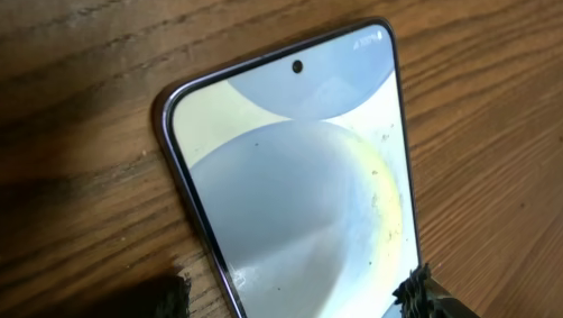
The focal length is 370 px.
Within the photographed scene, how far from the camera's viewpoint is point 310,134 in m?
0.10

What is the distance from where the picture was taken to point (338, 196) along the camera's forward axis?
0.11 m

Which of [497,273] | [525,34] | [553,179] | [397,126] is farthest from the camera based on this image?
[553,179]

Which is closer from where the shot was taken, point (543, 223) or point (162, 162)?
point (162, 162)

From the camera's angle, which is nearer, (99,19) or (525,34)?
(99,19)

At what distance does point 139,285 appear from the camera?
9.1cm

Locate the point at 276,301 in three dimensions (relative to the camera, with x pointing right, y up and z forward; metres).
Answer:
(-0.002, -0.043, 0.109)

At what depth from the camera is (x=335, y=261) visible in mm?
120

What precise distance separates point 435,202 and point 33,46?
154 millimetres

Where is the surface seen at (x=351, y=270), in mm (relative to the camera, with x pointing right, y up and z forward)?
(24, -38, 125)

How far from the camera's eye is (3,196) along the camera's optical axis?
0.07 metres

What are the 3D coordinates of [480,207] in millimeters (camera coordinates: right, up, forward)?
(103, -25, 187)

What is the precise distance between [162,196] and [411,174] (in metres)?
0.10

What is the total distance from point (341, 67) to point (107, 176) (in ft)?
0.22

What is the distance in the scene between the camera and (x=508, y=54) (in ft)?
0.56

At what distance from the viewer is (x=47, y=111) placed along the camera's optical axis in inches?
2.88

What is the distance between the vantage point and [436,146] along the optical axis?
154 mm

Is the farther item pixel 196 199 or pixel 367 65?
pixel 367 65

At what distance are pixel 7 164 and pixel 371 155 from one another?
0.10 metres

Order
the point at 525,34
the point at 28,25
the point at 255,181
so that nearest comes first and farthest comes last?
the point at 28,25
the point at 255,181
the point at 525,34

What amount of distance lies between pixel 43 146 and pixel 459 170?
0.16 metres

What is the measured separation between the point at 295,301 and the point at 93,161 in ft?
0.24

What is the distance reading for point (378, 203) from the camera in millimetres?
126
